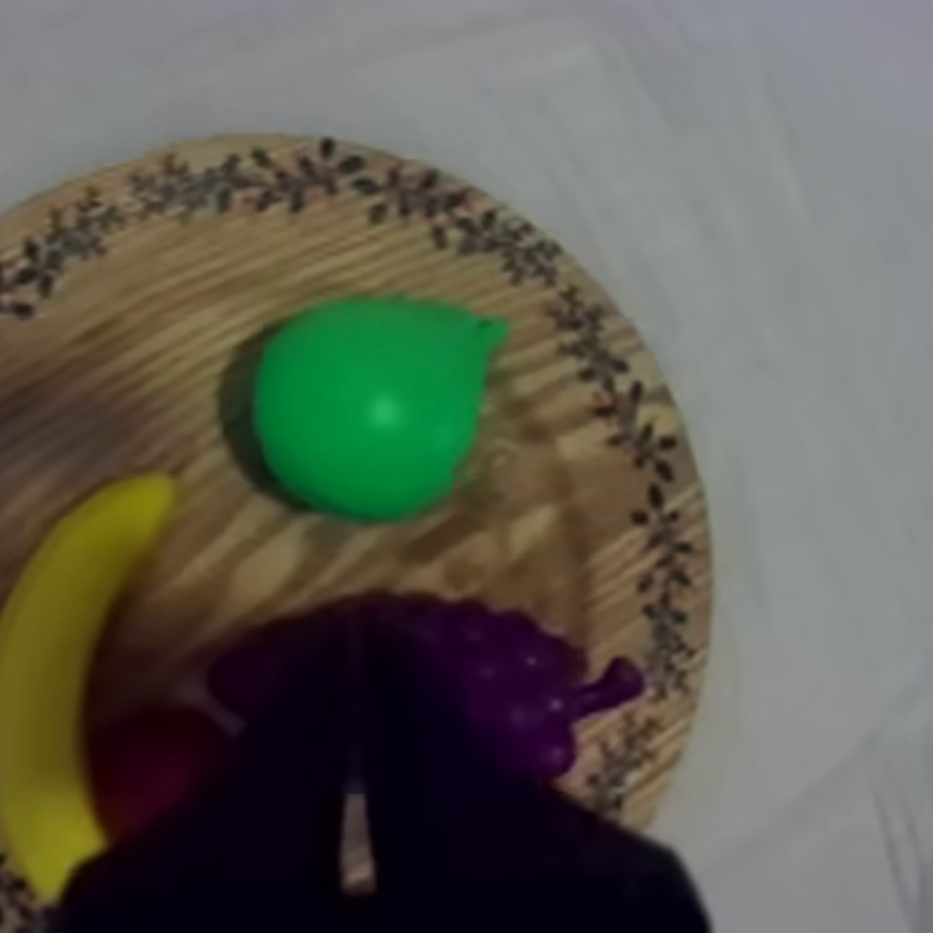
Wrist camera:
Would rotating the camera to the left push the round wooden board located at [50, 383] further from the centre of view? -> no
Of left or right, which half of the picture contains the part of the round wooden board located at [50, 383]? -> left
